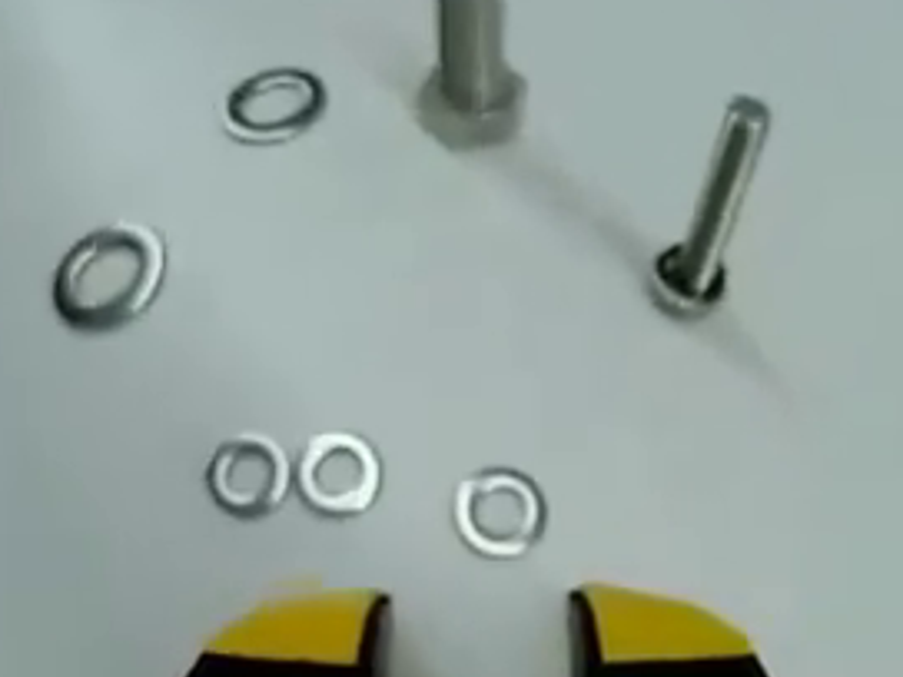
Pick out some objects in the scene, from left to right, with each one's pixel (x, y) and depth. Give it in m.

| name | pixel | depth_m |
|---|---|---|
| silver metal washer | [144, 243] | 0.191 |
| silver metal washer | [270, 489] | 0.148 |
| silver metal washer | [307, 107] | 0.222 |
| silver metal washer | [532, 526] | 0.141 |
| silver metal screw | [688, 277] | 0.163 |

